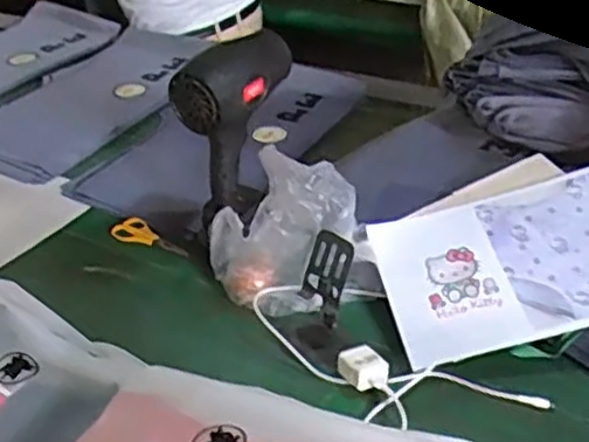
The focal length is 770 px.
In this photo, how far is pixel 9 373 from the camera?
609mm

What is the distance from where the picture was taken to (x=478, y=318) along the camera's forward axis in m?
0.854

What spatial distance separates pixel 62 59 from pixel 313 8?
2.373 ft

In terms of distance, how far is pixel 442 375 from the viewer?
81.4 cm

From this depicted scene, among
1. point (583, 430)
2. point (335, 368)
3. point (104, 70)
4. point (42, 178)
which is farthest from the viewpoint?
point (104, 70)

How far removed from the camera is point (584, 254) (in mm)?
871

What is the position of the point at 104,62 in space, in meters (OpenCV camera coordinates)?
(-0.380, -0.317, 1.527)

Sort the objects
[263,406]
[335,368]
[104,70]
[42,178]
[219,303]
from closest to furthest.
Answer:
[263,406], [335,368], [219,303], [42,178], [104,70]

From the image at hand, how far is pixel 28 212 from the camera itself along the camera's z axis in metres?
1.361

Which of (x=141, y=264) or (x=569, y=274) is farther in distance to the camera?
(x=141, y=264)

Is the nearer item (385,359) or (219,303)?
(385,359)

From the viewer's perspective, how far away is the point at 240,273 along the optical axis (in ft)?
3.044

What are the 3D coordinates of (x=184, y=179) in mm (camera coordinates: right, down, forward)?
(-169, -64, 1174)

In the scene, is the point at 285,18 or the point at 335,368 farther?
the point at 285,18

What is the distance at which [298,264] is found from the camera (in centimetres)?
93.7

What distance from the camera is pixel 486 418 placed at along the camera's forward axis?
781 millimetres

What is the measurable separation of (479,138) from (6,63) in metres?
0.966

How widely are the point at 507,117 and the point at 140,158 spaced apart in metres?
0.572

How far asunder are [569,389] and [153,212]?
0.614 meters

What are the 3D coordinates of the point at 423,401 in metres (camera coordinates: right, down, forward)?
(0.132, 0.184, 0.794)

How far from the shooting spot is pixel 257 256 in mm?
921

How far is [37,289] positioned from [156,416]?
0.489 m

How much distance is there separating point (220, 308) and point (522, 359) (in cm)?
34.9
